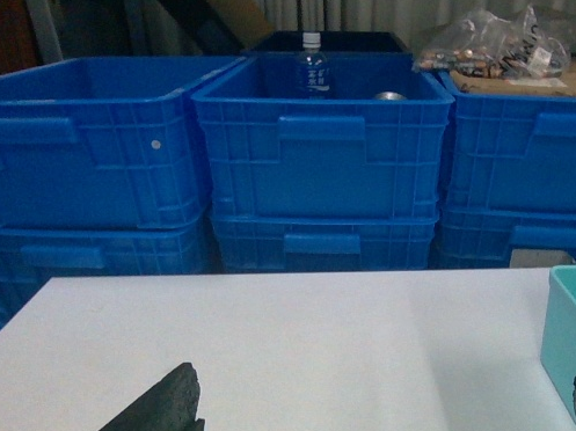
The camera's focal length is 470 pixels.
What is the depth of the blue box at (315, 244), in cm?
65.1
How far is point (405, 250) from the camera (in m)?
0.654
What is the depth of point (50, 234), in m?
0.589
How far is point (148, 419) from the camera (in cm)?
8.0
